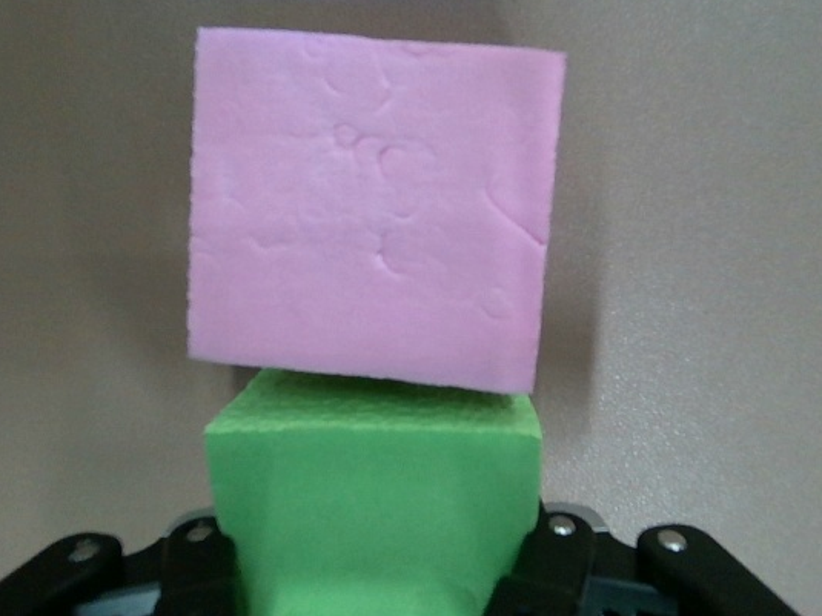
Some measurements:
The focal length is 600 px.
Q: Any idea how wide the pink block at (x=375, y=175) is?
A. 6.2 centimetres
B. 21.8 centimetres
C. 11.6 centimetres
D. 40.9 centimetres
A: A
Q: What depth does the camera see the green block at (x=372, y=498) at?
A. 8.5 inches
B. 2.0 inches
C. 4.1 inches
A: C
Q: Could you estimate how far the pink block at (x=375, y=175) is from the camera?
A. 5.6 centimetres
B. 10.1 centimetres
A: B
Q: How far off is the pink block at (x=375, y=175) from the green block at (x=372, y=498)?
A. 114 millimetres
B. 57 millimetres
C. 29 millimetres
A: B
